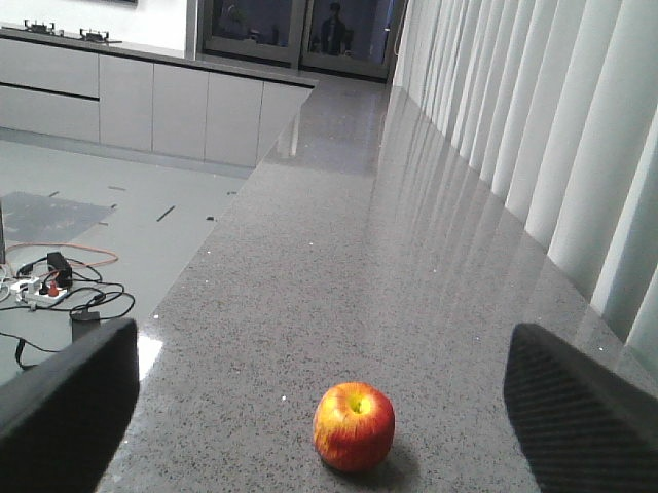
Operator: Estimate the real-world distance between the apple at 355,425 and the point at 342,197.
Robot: 801 millimetres
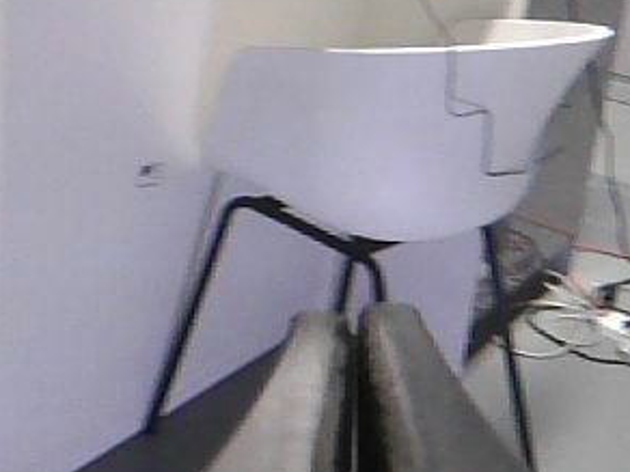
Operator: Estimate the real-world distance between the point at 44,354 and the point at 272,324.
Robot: 600 millimetres
